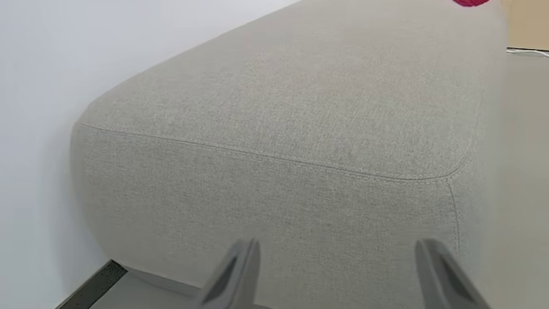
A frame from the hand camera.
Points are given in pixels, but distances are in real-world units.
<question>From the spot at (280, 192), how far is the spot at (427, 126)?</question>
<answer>172 mm</answer>
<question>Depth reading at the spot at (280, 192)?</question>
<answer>416 mm</answer>
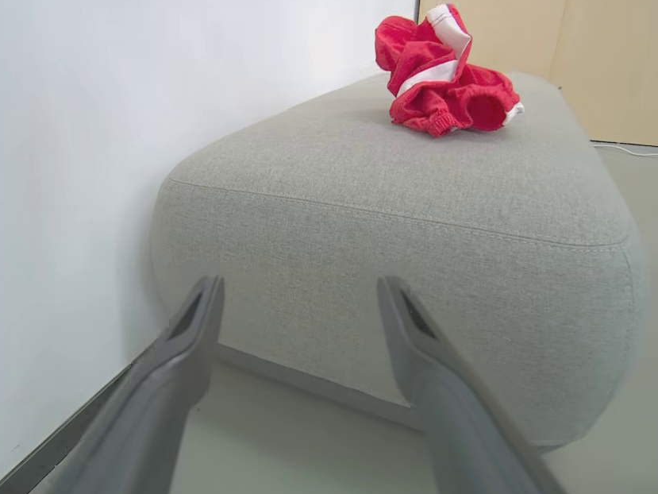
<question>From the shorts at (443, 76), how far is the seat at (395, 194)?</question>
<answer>185 mm</answer>
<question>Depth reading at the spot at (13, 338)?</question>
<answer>405 mm</answer>
